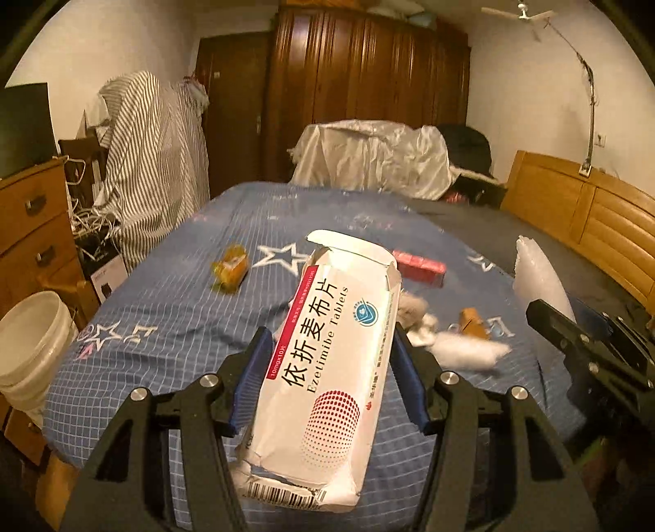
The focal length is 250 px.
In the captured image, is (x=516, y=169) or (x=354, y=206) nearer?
(x=354, y=206)

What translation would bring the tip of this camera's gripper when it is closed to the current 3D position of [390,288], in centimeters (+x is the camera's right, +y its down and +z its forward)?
(3.4, -2.6, 0.4)

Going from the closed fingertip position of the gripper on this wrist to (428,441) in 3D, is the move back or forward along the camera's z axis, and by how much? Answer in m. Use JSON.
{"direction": "forward", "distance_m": 0.058}

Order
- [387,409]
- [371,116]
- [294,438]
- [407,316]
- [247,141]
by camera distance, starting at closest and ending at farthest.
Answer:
[294,438] < [387,409] < [407,316] < [371,116] < [247,141]

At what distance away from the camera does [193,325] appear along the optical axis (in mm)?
307

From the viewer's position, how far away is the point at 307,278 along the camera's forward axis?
127mm

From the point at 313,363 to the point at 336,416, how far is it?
0.079 ft

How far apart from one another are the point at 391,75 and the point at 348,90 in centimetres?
45.0

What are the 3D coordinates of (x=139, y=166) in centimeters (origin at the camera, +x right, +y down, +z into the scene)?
(-102.4, -56.9, 97.9)

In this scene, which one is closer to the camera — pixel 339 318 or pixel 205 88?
pixel 339 318

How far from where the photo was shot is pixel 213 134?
2154mm

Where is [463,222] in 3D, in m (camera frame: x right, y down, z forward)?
(0.632, -0.233, 1.052)

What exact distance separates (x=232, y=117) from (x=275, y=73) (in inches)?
30.28

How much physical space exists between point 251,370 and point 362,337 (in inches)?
2.00

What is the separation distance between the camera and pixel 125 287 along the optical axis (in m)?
0.359

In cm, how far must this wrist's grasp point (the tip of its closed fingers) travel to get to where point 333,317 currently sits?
2.2

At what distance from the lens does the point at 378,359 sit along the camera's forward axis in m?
0.105

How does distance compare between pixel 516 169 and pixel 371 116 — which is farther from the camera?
pixel 371 116

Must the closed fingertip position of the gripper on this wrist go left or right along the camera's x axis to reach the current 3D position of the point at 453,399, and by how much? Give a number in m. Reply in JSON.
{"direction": "right", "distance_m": 0.039}

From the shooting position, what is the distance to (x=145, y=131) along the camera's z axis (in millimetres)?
952

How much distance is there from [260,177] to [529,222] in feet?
8.276

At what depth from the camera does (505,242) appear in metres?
0.871

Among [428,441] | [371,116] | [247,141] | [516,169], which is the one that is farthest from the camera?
[247,141]

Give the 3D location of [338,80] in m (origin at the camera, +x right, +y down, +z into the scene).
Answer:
(0.078, -1.637, 1.684)

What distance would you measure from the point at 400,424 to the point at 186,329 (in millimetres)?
288

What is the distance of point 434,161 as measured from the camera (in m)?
1.583

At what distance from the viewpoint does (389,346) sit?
0.361 feet
